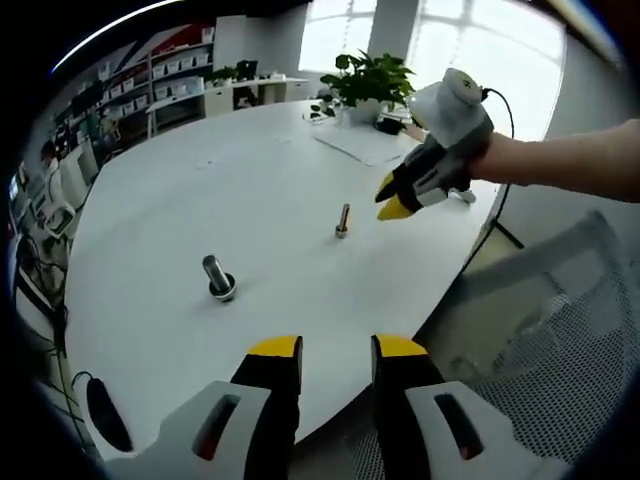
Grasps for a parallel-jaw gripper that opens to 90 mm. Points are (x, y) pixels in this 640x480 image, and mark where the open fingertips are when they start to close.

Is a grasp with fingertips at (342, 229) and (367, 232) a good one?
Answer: No

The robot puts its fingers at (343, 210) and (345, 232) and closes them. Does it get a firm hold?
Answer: Yes

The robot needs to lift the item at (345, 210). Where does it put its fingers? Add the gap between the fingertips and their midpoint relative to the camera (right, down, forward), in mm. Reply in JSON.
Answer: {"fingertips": [[327, 222], [359, 220]], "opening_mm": 52, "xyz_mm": [17, -33, 325]}

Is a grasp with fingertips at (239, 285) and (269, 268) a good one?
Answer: No

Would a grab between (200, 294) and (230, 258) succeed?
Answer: Yes

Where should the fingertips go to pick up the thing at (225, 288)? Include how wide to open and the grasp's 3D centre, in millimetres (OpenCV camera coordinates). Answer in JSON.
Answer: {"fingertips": [[203, 285], [231, 269]], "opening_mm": 41, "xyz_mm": [-135, 40, 220]}

